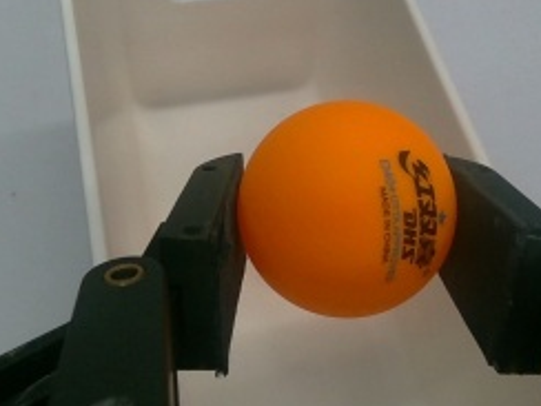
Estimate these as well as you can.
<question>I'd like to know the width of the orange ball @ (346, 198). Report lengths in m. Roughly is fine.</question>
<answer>0.04 metres</answer>
